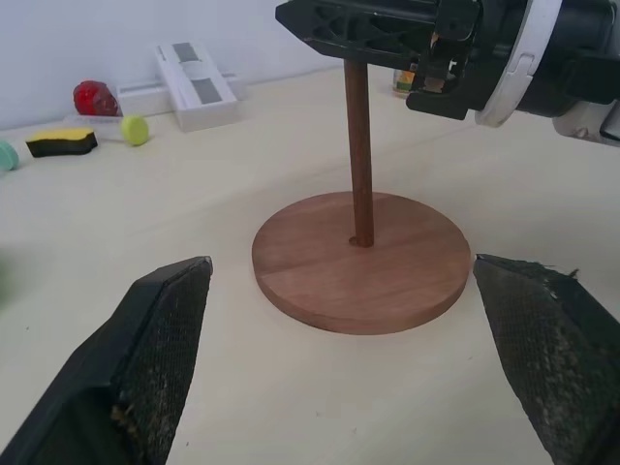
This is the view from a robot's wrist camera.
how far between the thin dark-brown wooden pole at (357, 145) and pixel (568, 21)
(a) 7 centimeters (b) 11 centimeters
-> b
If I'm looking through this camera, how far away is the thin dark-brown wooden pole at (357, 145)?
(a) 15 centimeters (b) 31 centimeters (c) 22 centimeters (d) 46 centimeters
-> c
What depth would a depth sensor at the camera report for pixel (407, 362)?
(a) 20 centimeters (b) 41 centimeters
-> a
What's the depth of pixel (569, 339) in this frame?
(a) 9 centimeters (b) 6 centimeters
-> b
